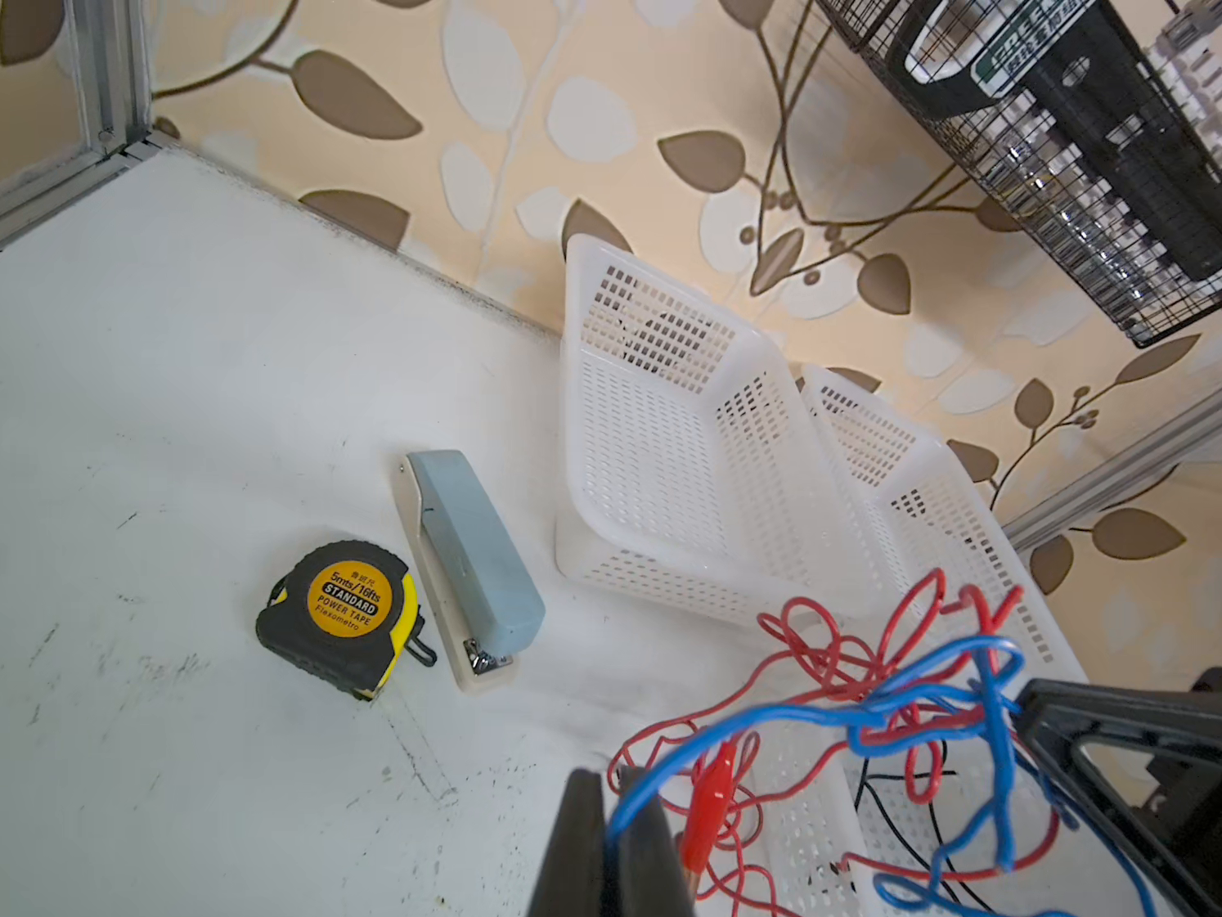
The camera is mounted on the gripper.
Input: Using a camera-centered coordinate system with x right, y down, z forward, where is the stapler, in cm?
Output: [-7.4, 4.9, 30.6]
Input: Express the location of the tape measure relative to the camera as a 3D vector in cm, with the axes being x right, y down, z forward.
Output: [-14.0, 6.1, 28.7]
